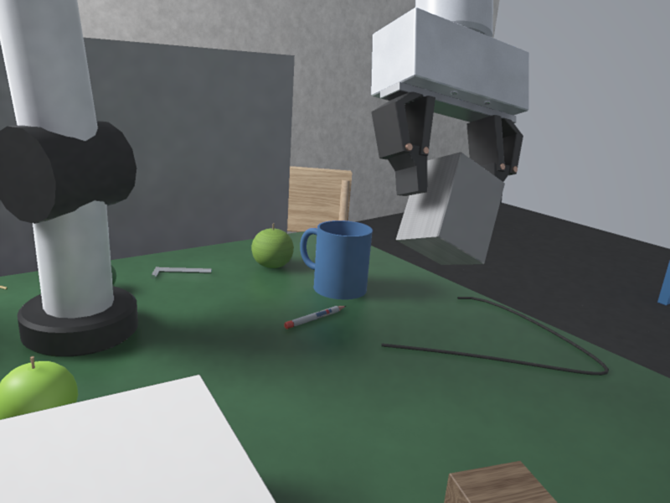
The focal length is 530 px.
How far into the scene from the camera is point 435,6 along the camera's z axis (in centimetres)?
38.4

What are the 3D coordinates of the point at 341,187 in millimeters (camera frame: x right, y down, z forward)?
(22, -223, 1842)

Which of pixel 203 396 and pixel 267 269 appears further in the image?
pixel 267 269

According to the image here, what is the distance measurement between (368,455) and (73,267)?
1.181 feet

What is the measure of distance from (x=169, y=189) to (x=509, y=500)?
881 millimetres

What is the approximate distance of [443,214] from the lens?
0.36 metres

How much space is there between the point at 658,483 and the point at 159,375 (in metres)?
0.47

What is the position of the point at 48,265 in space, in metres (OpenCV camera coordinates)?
(-0.301, 0.015, 0.559)

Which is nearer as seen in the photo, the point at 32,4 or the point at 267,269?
the point at 32,4

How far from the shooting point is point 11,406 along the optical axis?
0.42m

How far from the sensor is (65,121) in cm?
51.8

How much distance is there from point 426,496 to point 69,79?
497mm

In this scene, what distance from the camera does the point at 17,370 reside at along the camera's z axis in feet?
1.45

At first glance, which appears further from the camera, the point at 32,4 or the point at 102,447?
the point at 32,4

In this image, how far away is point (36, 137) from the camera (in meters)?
0.50

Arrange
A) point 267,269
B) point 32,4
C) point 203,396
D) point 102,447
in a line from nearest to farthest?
point 102,447 → point 203,396 → point 32,4 → point 267,269

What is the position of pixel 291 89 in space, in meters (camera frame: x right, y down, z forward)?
(-0.093, -0.351, 1.149)

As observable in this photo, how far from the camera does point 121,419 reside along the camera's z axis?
0.34 m

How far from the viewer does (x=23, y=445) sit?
314 mm

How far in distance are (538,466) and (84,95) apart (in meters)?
0.55

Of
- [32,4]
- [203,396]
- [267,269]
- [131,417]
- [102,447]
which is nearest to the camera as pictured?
[102,447]

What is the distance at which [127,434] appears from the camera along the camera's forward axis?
1.080ft

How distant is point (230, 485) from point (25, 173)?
0.38 metres
